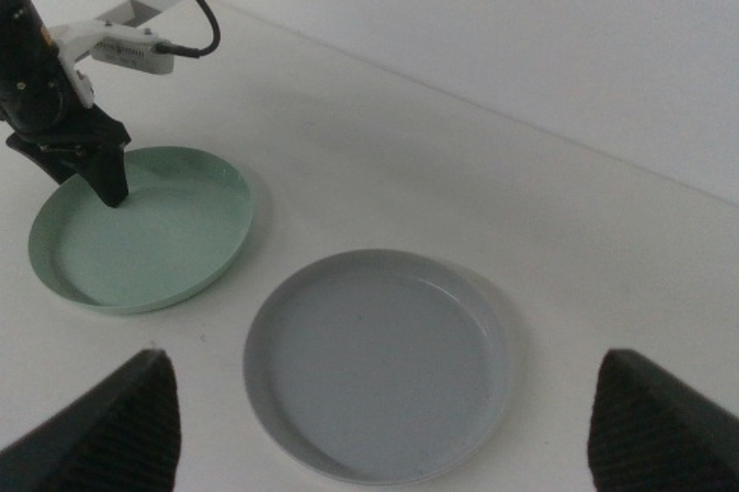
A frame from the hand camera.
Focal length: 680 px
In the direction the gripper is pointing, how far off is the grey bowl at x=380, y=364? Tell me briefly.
32.3 centimetres or so.
